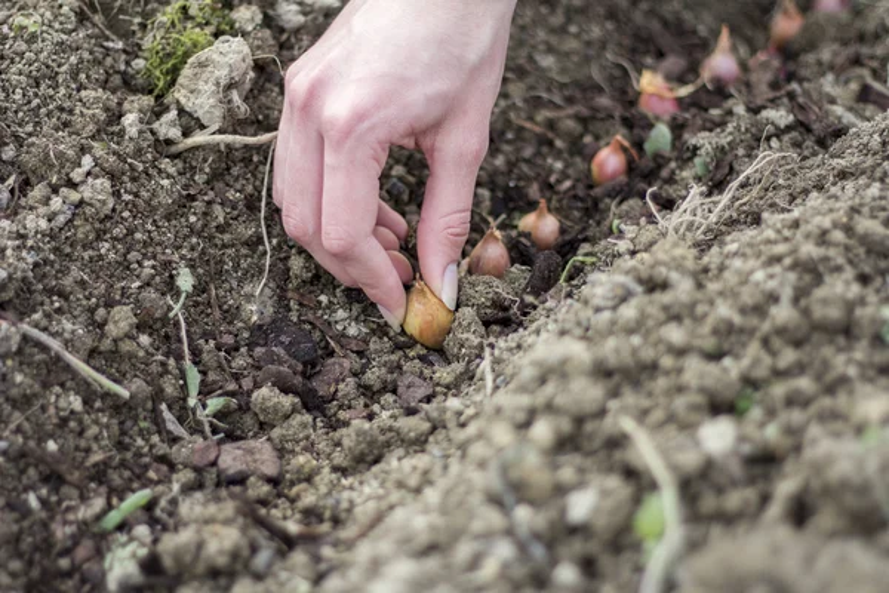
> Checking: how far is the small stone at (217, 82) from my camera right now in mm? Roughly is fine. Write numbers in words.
Five hundred fifty-seven millimetres
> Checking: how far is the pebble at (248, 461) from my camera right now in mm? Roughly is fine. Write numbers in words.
Four hundred eighty-two millimetres
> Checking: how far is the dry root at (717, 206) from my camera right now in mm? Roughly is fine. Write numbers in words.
Five hundred twenty millimetres
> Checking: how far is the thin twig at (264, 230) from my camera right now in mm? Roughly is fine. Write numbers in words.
Five hundred fifty-eight millimetres
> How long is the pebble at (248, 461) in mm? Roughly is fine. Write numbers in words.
Twenty-six millimetres
